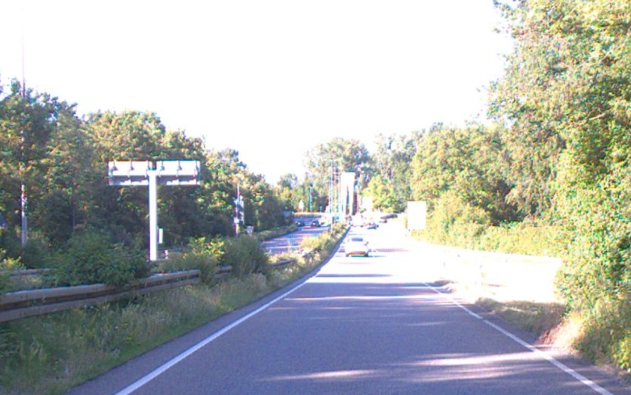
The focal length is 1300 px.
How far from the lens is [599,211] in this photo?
35896mm

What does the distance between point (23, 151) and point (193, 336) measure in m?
34.1

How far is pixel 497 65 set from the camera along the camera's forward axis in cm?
2895

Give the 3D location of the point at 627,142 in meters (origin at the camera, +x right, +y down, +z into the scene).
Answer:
(7.42, -1.25, 30.74)

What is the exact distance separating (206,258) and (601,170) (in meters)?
11.4

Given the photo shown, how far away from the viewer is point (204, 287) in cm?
3022

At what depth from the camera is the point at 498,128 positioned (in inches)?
1197

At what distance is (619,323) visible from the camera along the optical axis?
17248 mm

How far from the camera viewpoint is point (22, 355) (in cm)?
1343

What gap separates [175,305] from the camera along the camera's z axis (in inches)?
973

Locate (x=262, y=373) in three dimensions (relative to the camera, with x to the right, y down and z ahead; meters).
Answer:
(-0.63, 2.03, 15.72)

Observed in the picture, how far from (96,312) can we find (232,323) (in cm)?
633

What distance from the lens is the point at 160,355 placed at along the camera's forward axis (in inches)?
712

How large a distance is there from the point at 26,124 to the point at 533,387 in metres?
42.3

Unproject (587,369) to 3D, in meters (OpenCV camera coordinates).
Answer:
(3.51, 2.12, 16.63)

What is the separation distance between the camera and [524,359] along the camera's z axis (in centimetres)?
1817
